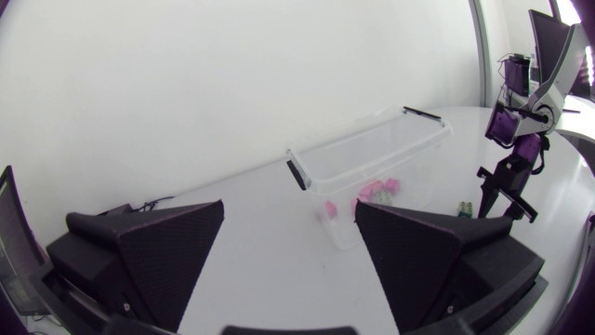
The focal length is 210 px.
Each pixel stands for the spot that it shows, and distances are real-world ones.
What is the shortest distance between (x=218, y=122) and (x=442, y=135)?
2.066 ft

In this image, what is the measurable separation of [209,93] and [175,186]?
0.372 metres

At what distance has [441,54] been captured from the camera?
0.775 metres

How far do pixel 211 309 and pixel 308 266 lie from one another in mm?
198

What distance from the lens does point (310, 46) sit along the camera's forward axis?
64.9 cm

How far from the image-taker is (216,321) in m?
0.258

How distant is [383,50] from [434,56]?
0.346 metres

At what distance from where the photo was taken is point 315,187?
0.266 meters

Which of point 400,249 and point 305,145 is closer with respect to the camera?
point 400,249

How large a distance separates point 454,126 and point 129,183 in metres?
1.281

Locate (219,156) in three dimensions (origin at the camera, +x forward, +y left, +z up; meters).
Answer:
(0.712, 0.242, -0.018)

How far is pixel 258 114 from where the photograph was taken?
69.5 centimetres

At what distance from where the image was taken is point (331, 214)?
29.0 centimetres

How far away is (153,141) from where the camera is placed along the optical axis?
63.3cm

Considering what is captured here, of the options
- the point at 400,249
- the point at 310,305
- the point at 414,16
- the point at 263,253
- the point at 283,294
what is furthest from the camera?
the point at 414,16

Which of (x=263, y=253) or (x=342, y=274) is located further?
(x=263, y=253)

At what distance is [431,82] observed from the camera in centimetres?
81.6

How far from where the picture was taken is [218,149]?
0.702m

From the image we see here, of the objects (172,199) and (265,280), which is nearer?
(265,280)

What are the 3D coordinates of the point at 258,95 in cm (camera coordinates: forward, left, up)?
(67.1, 9.8, 18.5)

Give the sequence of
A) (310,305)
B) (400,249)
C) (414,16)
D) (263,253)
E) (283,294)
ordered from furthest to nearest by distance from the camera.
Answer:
1. (414,16)
2. (263,253)
3. (283,294)
4. (310,305)
5. (400,249)

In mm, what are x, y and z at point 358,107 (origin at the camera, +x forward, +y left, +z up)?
(770, -268, 171)

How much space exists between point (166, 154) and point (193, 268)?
2.326 ft
